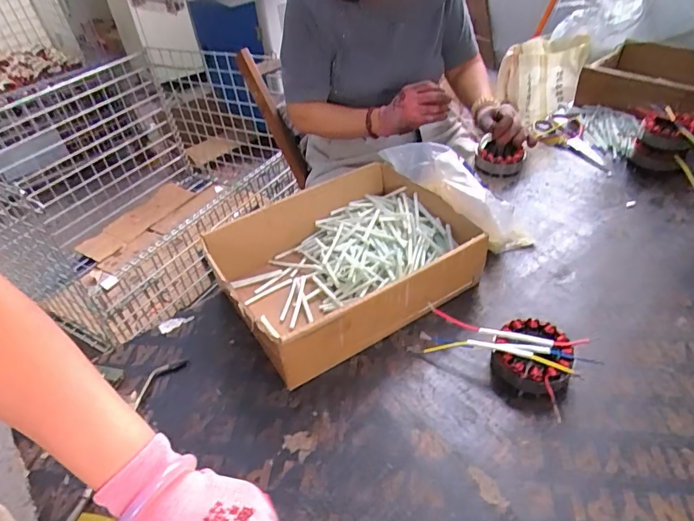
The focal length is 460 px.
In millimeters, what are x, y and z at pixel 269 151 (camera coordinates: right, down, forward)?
(-268, -378, 1610)

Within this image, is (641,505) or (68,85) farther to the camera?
(68,85)

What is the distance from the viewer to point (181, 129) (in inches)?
70.74

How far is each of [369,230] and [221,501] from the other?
44.2 cm

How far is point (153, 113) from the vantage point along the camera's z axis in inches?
73.57

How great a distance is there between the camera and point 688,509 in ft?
1.385

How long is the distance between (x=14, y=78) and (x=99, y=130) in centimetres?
68.0

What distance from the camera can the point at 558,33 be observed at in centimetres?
126.1

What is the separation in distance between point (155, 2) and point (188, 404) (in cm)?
165.3

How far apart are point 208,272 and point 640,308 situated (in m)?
1.031

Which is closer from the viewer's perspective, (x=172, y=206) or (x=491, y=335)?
(x=491, y=335)

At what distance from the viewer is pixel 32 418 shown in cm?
31.6

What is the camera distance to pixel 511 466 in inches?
18.32

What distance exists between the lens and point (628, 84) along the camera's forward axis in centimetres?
88.8

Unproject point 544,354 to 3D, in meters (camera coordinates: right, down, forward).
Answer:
(0.219, 0.104, 0.516)

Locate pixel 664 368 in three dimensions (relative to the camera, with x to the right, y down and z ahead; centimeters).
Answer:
(36.3, 12.4, 52.9)

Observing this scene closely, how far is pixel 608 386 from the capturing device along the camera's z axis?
0.516 metres

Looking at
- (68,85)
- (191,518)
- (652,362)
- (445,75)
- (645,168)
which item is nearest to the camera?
(191,518)

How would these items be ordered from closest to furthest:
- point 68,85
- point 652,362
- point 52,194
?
point 652,362, point 52,194, point 68,85

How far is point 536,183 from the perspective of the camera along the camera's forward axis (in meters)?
0.818

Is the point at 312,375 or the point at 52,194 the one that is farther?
the point at 52,194

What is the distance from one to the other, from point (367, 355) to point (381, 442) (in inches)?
4.45

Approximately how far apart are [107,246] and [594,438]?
61.30 inches
